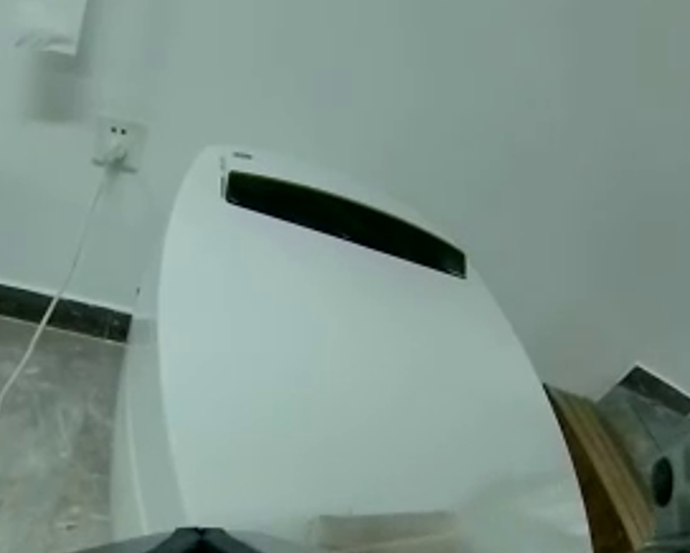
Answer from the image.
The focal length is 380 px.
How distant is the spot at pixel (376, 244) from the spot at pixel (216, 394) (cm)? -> 26.0cm
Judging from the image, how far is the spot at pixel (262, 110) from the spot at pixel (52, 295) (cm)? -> 55.9cm
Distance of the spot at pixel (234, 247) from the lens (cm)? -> 30.2cm
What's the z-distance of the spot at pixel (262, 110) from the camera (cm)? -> 60.1cm
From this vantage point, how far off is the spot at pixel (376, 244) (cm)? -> 41.3cm
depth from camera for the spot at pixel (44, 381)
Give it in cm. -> 55.5cm
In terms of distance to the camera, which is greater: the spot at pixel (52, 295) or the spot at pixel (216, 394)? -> the spot at pixel (52, 295)
